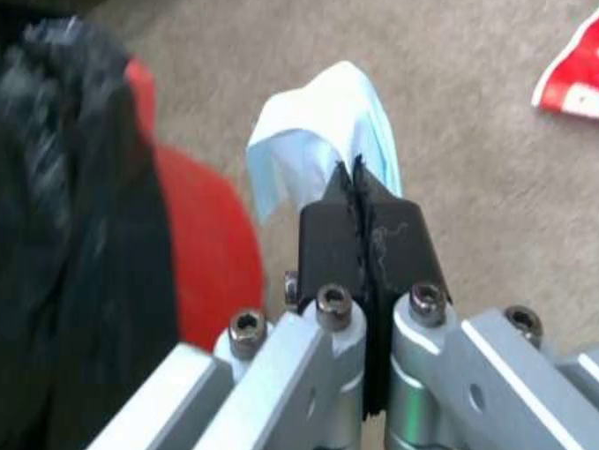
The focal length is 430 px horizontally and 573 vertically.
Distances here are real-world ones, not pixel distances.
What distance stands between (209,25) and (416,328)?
2.198 ft

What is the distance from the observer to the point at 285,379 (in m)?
0.071

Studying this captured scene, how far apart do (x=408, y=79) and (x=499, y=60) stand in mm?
112

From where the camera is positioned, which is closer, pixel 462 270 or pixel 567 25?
pixel 462 270

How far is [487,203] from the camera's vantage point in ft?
1.484

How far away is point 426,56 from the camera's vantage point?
550 millimetres

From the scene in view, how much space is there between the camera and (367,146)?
166 millimetres

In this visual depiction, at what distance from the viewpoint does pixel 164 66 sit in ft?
2.190

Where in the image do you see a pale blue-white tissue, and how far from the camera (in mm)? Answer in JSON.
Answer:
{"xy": [323, 131], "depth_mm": 157}

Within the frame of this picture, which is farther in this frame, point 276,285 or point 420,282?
point 276,285

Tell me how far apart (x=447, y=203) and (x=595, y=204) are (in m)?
0.144

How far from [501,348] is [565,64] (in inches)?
19.62

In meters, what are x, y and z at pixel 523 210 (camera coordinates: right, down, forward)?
(0.234, -0.011, 0.440)

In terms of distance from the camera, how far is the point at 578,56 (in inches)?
18.31

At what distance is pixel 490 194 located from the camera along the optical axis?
456 millimetres

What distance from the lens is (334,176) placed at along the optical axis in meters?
0.142

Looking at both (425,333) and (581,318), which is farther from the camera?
(581,318)

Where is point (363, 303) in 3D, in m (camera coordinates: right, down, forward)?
(0.015, 0.013, 0.099)
